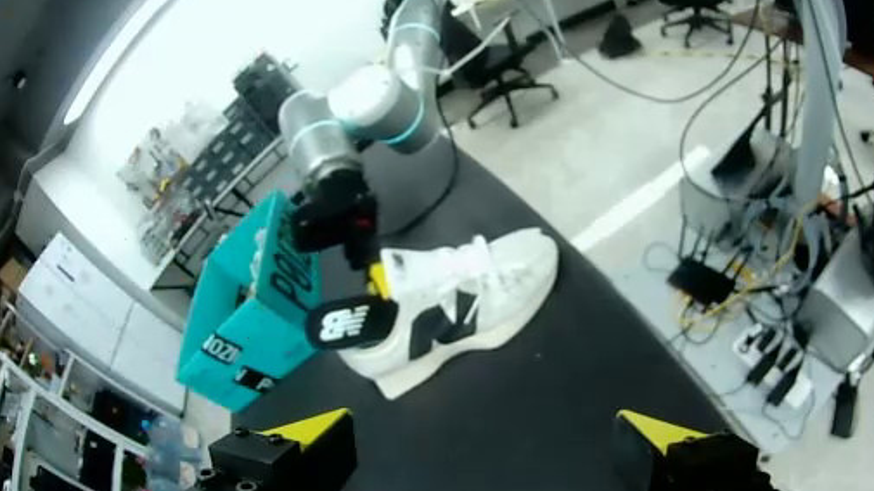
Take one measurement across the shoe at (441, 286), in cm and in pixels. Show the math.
Physical span: about 12.9 cm
Endpoints: (424, 251), (473, 350)
Span in pixels = sqrt((473 - 424)^2 + (350 - 251)^2) = 110 px
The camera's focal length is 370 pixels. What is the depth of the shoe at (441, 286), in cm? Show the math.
Distance = focal length * physical span / span in pixels = 370 * 12.9 / 110 = 43.4 cm
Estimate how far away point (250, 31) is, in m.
2.01
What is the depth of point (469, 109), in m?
2.70
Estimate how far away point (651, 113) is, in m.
1.77
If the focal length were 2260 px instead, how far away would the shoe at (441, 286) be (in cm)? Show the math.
Distance = focal length * physical span / span in pixels = 2260 * 12.9 / 110 = 265.0 cm
